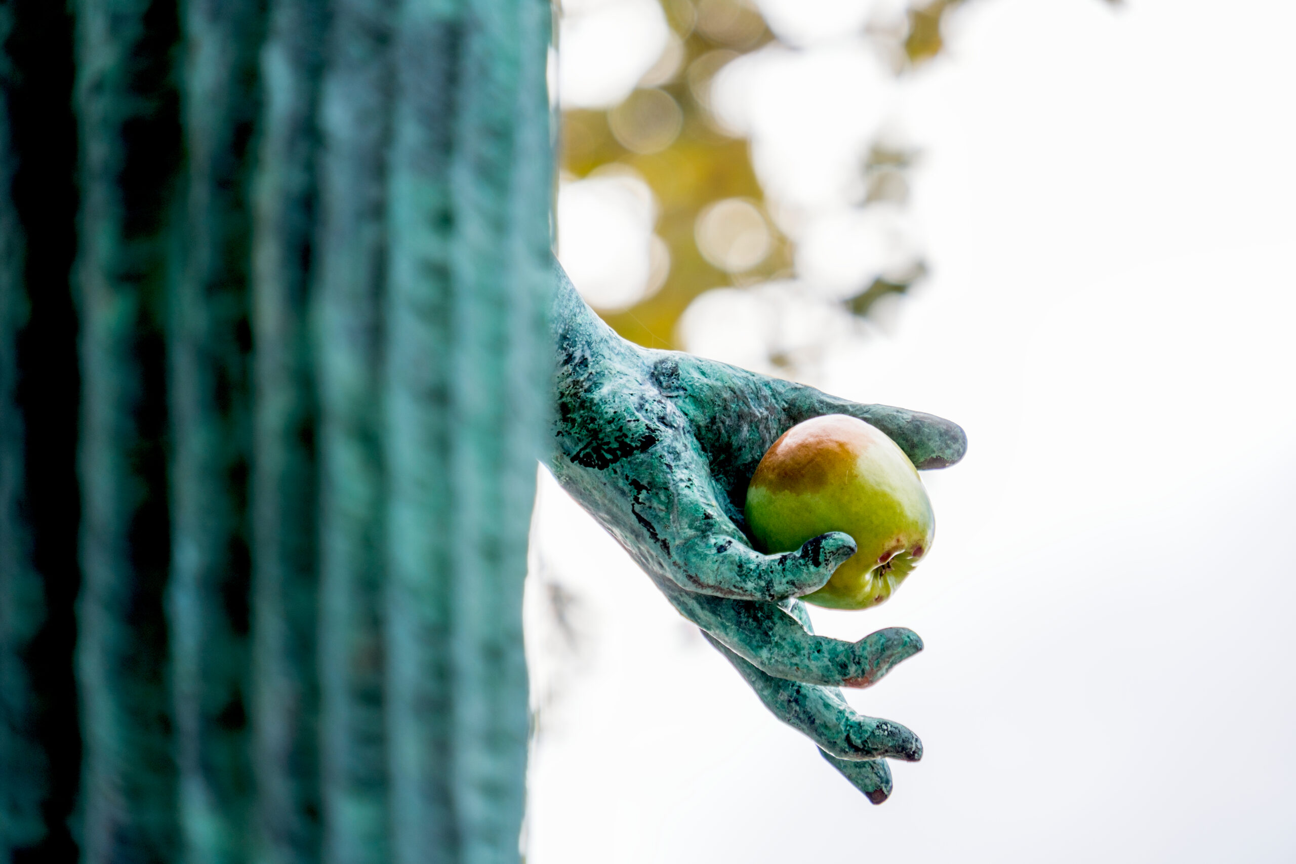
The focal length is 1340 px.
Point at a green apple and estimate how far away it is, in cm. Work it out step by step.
Position in the image: (845, 503)
Endpoints: (778, 441), (910, 570)
Size in pixels = √((910 - 778)² + (570 - 441)²) = 185 px
True size ≈ 6.7 cm
Depth = focal length · true size / size in pixels = 1340 · 6.7 / 185 = 48.5 cm
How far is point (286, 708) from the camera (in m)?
0.271
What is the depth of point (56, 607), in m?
0.283
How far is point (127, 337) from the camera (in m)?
0.280
